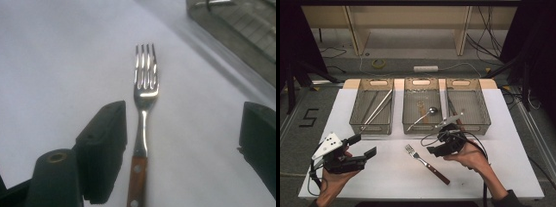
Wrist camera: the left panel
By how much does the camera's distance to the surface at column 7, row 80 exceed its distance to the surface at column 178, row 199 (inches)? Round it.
It's 3 inches farther away.
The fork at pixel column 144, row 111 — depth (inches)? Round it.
It's 8 inches away.
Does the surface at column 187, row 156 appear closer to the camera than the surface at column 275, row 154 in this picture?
no
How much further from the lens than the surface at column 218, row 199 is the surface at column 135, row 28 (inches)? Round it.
3 inches farther.
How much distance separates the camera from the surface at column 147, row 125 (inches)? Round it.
It's 8 inches away.
